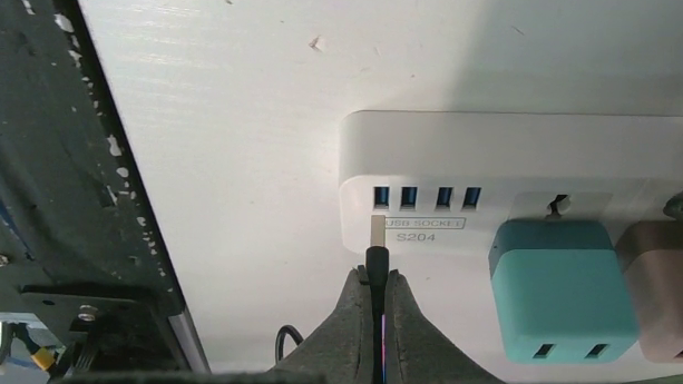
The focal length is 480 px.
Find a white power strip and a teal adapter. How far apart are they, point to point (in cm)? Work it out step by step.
White power strip: at (612, 161), depth ≈ 15.6 cm
Teal adapter: at (559, 291), depth ≈ 15.5 cm
Difference in the image plane ≈ 4.6 cm
Depth difference = 15.6 − 15.5 = 0.1 cm
Total distance = √(difference in the image plane² + depth difference²) = √(4.6² + 0.1²) = 4.6 cm
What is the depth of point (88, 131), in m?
0.176
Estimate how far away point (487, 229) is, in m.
0.171
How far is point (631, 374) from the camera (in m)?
0.399
